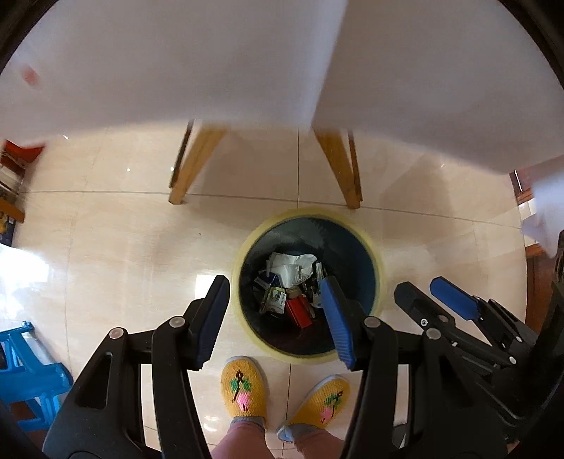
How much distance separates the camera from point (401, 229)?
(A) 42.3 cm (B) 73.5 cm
A

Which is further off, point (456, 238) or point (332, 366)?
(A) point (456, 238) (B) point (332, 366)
A

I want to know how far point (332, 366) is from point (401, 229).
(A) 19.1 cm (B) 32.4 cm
B

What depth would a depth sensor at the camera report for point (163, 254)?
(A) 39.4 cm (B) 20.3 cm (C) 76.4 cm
A

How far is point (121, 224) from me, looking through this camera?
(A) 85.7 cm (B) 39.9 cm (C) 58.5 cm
B

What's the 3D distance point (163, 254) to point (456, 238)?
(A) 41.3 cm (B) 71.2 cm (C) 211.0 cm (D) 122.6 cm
B

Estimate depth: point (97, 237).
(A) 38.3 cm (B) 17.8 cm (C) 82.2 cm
A

